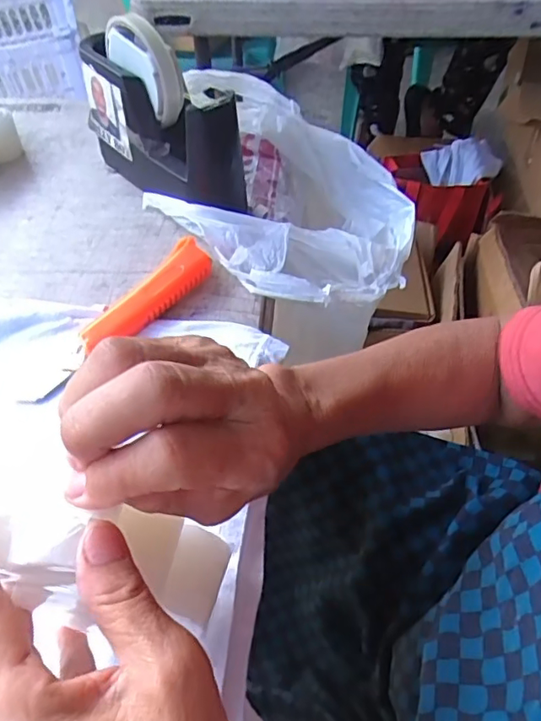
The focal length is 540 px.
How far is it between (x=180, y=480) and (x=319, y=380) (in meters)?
0.131

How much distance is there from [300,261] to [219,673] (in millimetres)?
326

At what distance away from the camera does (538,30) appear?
808 mm

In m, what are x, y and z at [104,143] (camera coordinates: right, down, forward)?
(-0.163, -0.212, 0.539)

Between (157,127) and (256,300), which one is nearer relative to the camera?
(256,300)

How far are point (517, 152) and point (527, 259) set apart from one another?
0.788 feet

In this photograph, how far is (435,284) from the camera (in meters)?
1.130

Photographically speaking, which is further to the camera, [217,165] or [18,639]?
[217,165]

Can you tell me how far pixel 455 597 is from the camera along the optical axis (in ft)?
0.966

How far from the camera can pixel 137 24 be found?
43.8 centimetres

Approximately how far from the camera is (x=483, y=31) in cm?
80.8

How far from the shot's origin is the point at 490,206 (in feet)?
3.779

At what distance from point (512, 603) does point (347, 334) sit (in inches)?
11.88

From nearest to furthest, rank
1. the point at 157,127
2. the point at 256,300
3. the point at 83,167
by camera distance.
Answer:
the point at 256,300, the point at 157,127, the point at 83,167

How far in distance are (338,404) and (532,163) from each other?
1.080 meters

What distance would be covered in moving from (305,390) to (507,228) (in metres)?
0.839

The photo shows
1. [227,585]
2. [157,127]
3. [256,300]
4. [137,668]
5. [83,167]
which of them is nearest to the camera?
[137,668]

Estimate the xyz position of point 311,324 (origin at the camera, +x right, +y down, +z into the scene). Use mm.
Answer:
(39, -34, 516)

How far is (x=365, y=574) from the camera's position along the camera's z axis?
435 millimetres

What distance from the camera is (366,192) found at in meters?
0.569

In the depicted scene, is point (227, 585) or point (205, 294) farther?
point (205, 294)

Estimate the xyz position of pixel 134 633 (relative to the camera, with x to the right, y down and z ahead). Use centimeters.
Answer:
(-4.3, 8.7, 16.9)

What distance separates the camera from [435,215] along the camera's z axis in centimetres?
115.1
